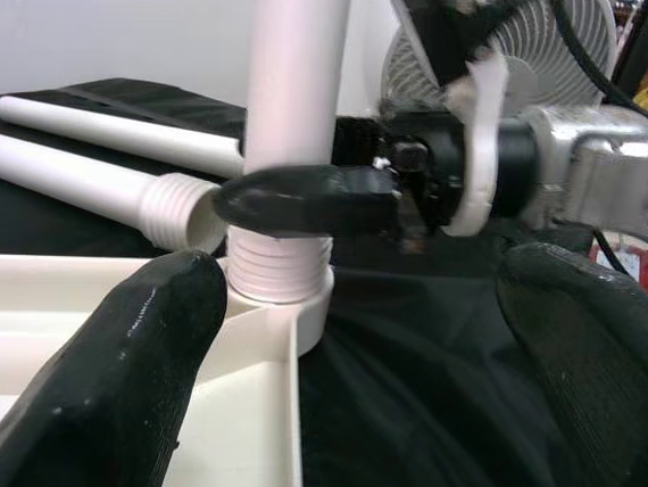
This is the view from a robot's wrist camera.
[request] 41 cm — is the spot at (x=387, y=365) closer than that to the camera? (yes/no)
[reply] yes
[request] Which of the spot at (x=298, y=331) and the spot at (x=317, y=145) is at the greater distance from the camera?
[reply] The spot at (x=298, y=331) is further.
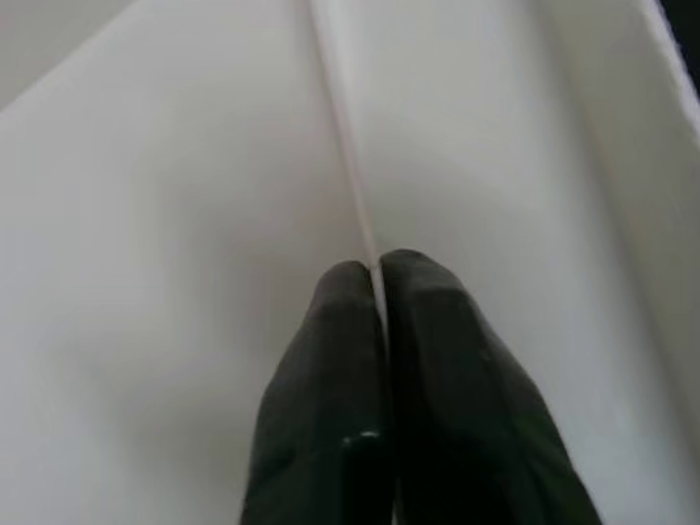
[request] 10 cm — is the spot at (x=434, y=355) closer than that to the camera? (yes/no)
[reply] yes
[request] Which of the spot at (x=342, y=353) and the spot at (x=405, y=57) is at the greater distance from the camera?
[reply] The spot at (x=405, y=57) is further.
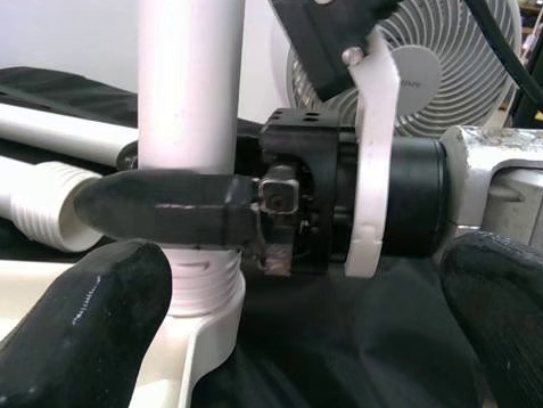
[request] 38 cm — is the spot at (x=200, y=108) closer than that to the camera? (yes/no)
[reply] yes
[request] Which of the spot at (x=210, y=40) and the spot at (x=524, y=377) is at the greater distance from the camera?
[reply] The spot at (x=210, y=40) is further.
